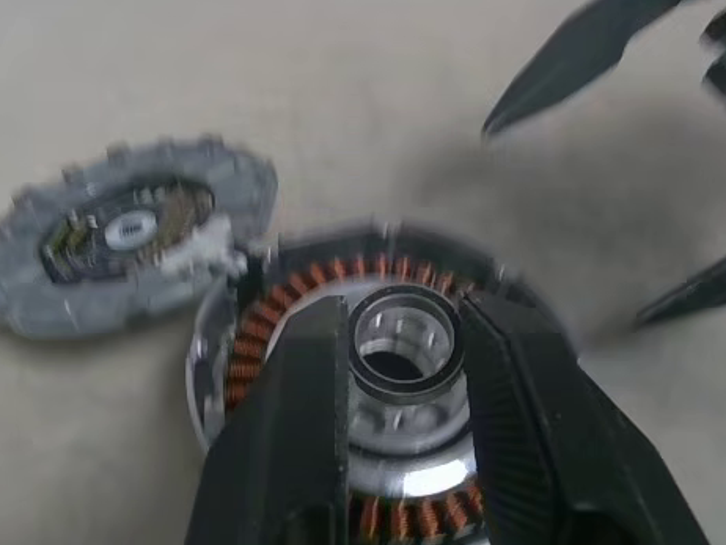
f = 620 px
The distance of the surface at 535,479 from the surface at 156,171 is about 0.16 m.
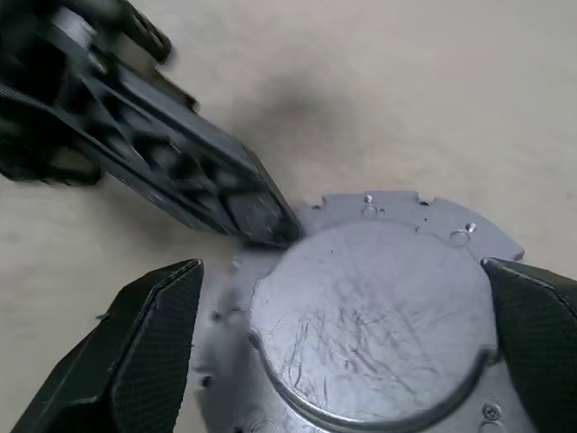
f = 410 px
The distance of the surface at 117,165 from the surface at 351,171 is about 0.10 m.
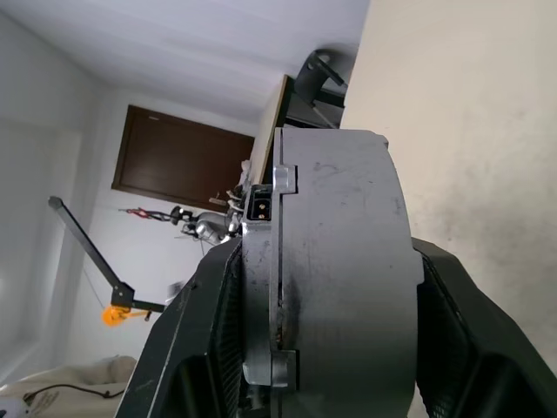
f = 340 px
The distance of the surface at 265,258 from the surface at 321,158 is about 0.03 m.
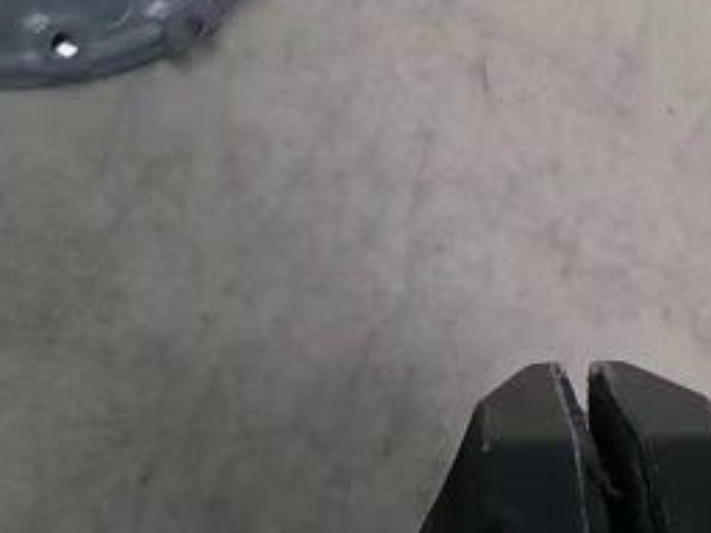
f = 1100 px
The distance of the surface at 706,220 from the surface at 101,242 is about 0.11 m.
